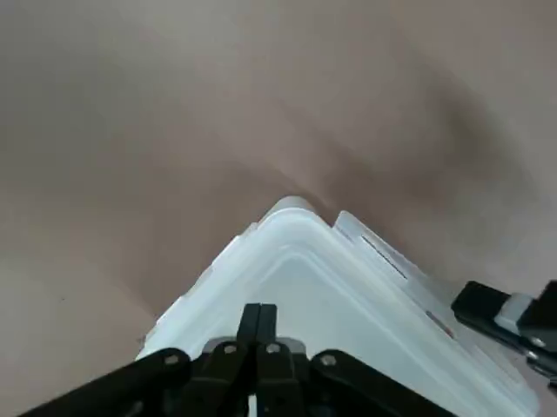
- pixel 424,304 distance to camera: 18.3 centimetres.
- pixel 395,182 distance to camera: 27.9 centimetres.
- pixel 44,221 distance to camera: 29.8 centimetres.
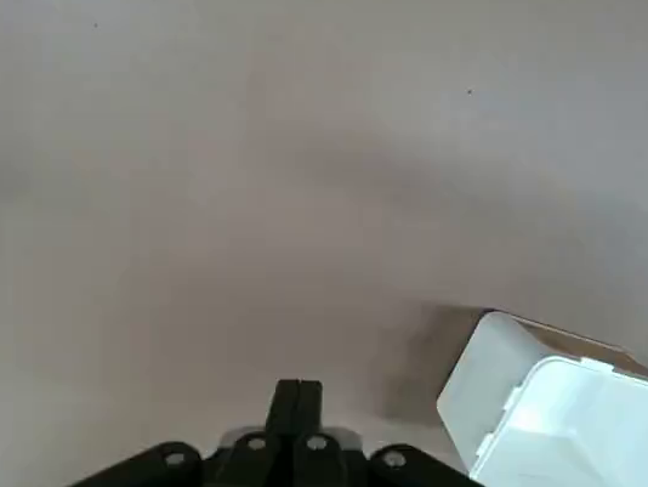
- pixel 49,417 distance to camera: 44.4 centimetres.
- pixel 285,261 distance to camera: 43.3 centimetres.
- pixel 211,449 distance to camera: 49.0 centimetres.
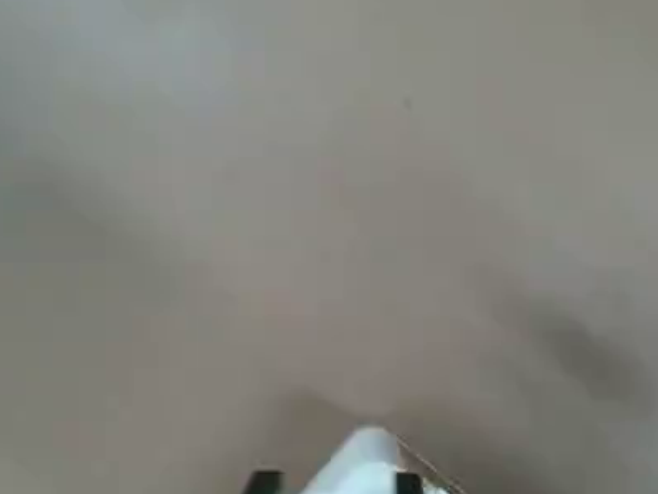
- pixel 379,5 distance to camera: 43.9 centimetres.
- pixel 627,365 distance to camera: 43.6 centimetres.
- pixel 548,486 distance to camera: 44.0 centimetres.
